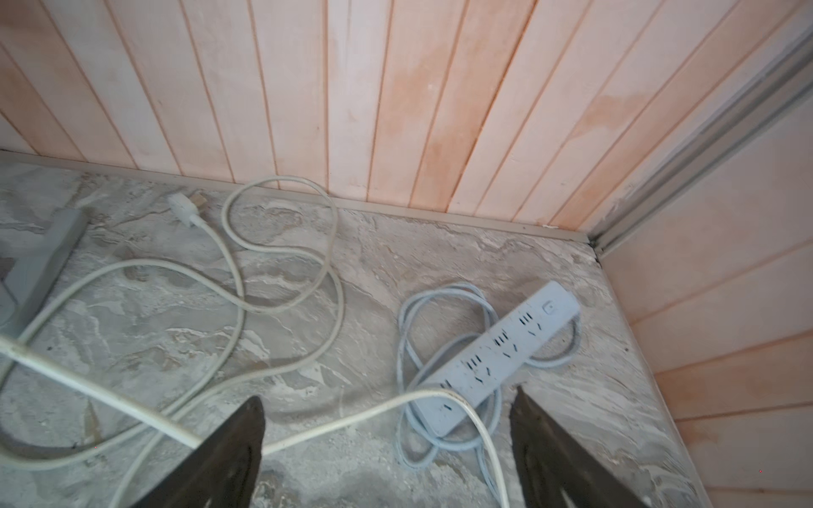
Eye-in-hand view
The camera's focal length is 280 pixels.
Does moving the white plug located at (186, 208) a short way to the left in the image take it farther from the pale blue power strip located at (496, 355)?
yes
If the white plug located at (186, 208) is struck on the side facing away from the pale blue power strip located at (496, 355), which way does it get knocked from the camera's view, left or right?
right
